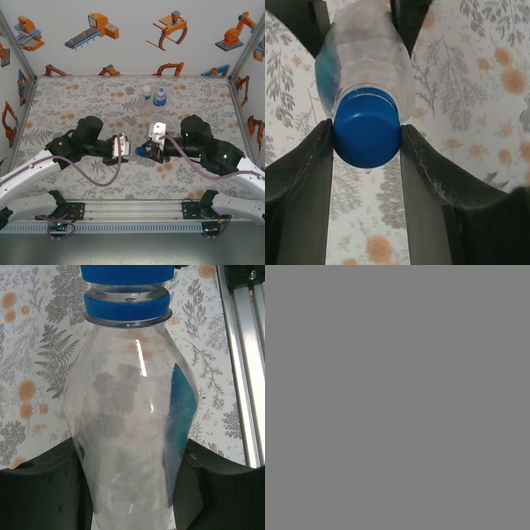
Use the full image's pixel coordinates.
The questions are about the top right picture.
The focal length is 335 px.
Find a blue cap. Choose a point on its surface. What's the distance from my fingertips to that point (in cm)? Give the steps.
Where the fingertips would meet: at (368, 130), depth ≈ 14.9 cm
Blue cap: at (367, 122), depth ≈ 13.8 cm
Ahead = object depth - fingertip depth = 13.8 - 14.9 = -1.1 cm
Right of the fingertips ≈ 0.0 cm
Down from the fingertips ≈ -0.4 cm
Total distance = √(ahead² + right² + down²) = √((-1.1)² + 0.0² + (-0.4)²) = 1.2 cm
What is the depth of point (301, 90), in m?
0.449
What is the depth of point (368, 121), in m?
0.138
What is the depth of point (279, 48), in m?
0.463
